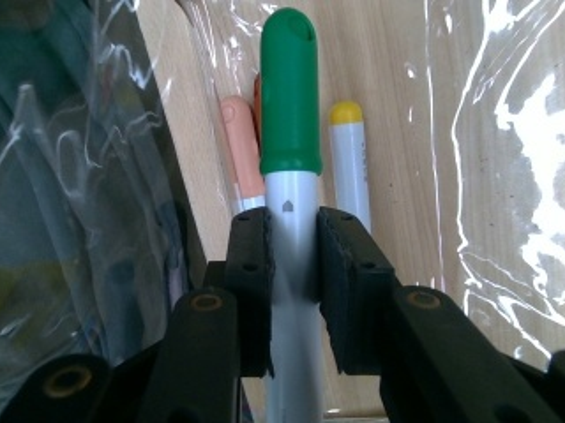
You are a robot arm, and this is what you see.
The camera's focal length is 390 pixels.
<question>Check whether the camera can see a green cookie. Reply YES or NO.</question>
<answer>NO</answer>
<question>What's the depth of the green-capped marker in this frame (centimetres)? Don't guess: give "absent" if it isn't shown.</question>
<answer>10.7</answer>
